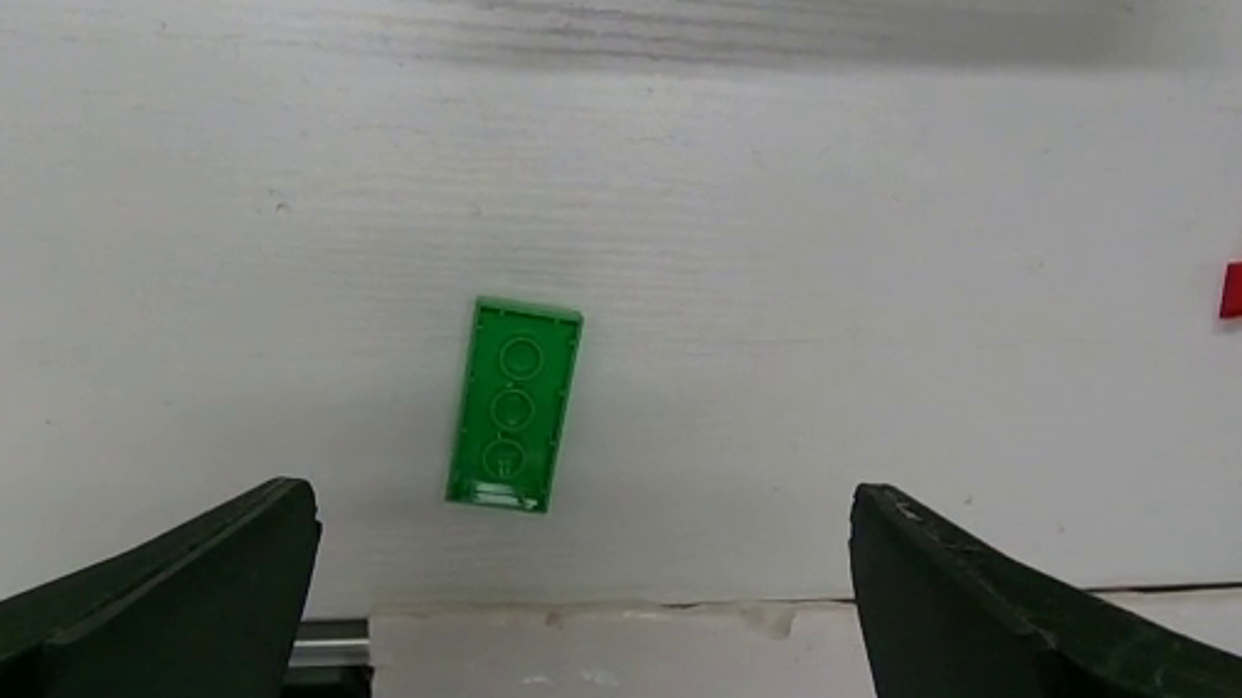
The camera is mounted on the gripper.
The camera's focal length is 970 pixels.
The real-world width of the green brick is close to 3 cm.
